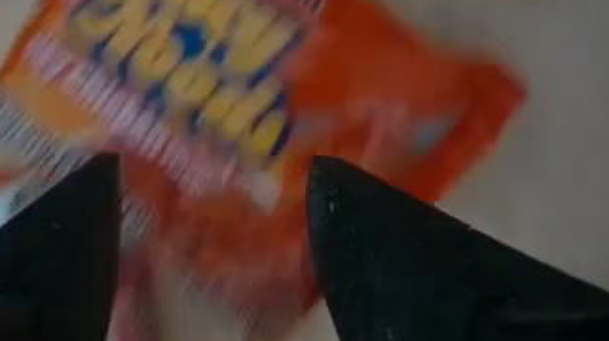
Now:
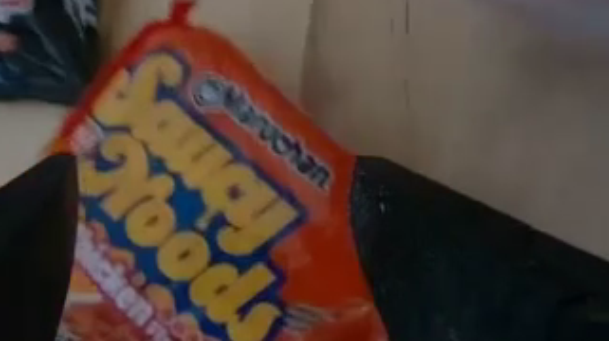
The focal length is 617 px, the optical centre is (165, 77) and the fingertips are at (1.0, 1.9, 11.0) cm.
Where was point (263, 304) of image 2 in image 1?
[271, 114]
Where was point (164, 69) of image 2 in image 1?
out of view
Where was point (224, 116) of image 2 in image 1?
out of view
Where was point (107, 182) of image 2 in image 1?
[109, 24]
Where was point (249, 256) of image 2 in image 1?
[254, 73]
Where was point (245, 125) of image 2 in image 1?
out of view
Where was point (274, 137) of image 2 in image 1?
out of view
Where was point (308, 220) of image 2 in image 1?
[305, 35]
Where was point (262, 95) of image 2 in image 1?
out of view
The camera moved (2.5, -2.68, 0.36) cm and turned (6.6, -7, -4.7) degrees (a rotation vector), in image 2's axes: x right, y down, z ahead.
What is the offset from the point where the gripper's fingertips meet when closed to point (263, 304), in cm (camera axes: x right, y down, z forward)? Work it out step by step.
Same point in image 1: (271, 114)
Lens distortion: small
With the camera's turn undone = (271, 114) rotated by (-6.6, 7, 4.7) degrees = (346, 200)
Shift in y = 200 - 304 = -104 px
Pixels from centre = 200 - 77 = 123 px
Depth = (focal length · move down - pixels from centre · move ahead) / shift = (617 · (-2.68) - 123 · 0.36) / (-104) = (-1653.56 - 44.28) / (-104) = -1697.84 / (-104) = 16.3 cm
Right of the camera = (x - centre x) · depth / focal length = (263 - 165) · 16.3 / 617 = 2.6 cm
Down from the camera = (y - centre y) · depth / focal length = (304 - 77) · 16.3 / 617 = 6.0 cm
Offset = (right, down, depth) - fingertips = (2.6, 6.0, 16.3) - (1.0, 1.9, 11.0) = (1.6, 4.1, 5.3) cm
Would the fingertips close on that exact spot? no
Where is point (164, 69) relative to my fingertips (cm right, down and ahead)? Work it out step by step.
Same point in image 1: out of view, so can't triangulate
Depth ≈ 19.1 cm
Right of the camera = (x - centre x) · depth / focal length = (164 - 165) · 19.1 / 617 = 0.0 cm
Down from the camera = (y - centre y) · depth / focal length = (69 - 77) · 19.1 / 617 = -0.2 cm
Offset = (right, down, depth) - fingertips = (0.0, -0.2, 19.1) - (1.0, 1.9, 11.0) = (-1.0, -2.1, 8.1) cm
Would the fingertips close on that exact spot? no
